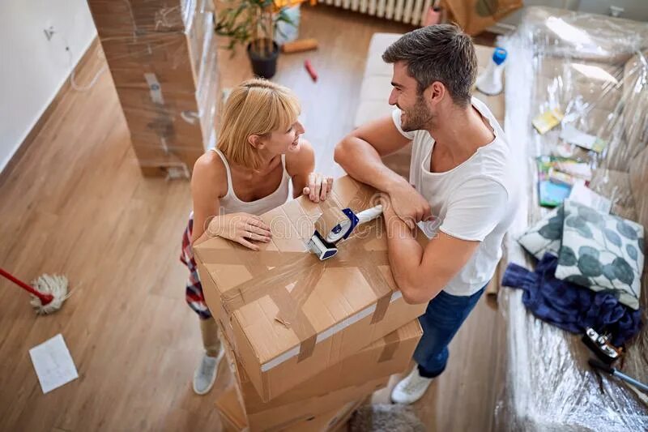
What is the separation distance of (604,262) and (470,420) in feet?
2.49

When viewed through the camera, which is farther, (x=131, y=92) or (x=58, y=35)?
(x=58, y=35)

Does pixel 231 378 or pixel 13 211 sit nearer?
pixel 231 378

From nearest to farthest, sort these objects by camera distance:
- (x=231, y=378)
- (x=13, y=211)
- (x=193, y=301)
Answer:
1. (x=193, y=301)
2. (x=231, y=378)
3. (x=13, y=211)

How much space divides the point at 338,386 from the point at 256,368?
1.55 feet

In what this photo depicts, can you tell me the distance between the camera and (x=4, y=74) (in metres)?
2.41

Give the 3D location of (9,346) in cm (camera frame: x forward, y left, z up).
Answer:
(203, 122, -51)

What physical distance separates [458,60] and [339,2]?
8.35 feet

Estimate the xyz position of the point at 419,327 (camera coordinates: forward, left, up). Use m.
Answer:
(1.35, -0.25, -0.29)

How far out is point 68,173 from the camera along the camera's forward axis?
8.46ft

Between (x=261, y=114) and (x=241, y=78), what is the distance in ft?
6.37

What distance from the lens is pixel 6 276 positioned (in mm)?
1938

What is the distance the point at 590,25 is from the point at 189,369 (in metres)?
2.55

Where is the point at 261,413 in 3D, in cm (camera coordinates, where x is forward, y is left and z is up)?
(144, 17, -54)

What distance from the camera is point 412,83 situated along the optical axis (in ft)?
3.80

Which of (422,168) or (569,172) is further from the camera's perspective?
(569,172)

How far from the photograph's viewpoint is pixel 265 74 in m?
3.07

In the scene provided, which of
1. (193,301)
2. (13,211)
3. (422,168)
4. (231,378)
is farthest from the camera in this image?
(13,211)

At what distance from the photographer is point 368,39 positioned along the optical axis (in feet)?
11.2

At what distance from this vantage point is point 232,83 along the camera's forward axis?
305cm

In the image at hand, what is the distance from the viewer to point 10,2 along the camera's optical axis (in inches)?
93.3

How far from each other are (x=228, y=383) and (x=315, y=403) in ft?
1.91

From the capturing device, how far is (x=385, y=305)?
3.75ft
